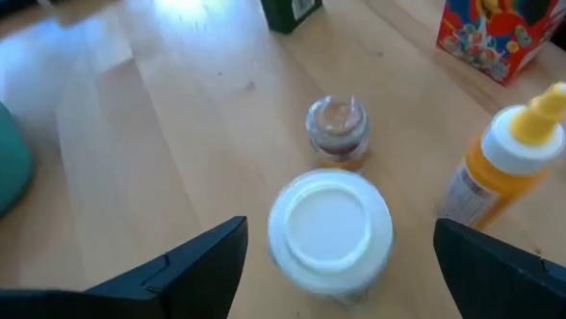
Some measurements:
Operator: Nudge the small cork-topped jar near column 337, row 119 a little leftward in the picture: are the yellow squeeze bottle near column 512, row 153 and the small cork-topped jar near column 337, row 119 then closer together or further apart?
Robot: further apart
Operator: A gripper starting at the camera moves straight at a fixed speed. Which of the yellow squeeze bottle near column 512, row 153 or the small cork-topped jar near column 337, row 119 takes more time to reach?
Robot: the small cork-topped jar
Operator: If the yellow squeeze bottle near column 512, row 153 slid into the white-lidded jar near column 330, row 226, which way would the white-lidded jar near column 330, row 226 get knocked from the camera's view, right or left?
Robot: left
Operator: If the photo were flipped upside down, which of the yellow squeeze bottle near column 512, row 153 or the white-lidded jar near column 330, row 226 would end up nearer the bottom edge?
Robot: the yellow squeeze bottle
